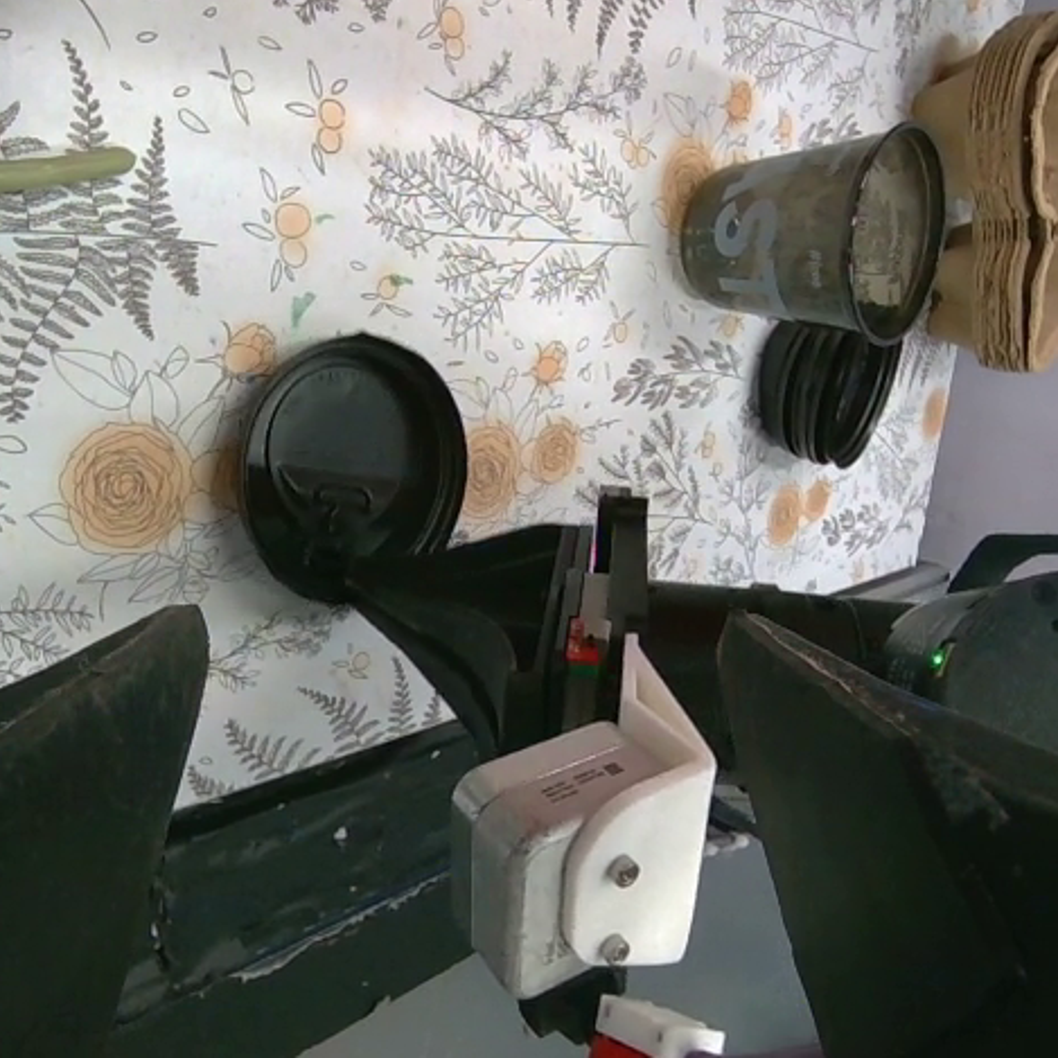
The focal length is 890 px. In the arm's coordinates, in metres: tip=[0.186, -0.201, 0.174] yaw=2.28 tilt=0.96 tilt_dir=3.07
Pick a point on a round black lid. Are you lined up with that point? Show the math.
Round black lid: at (357, 461)
Going straight down, the gripper lands at: (91, 488)
Offset right in the picture ≈ 0.090 m
Offset up in the picture ≈ -0.003 m
Picture right, in the arm's axes = (cos(yaw), sin(yaw)) = (cos(2.28), sin(2.28)) = (-0.651, 0.759)
Picture up, in the arm's axes = (-sin(yaw), cos(yaw)) = (-0.759, -0.651)
Move = offset right × picture right + offset up × picture up = 0.090 × (-0.651, 0.759) + (-0.003) × (-0.759, -0.651) = (-0.056, 0.070) m
Goal = tip + move = (0.186, -0.201) + (-0.056, 0.070) = (0.130, -0.131) m
Distance to move = √((-0.056)² + 0.070²) = 0.090 m
Lined up (within 0.02 m)? 0.090 ≥ 0.02, so no
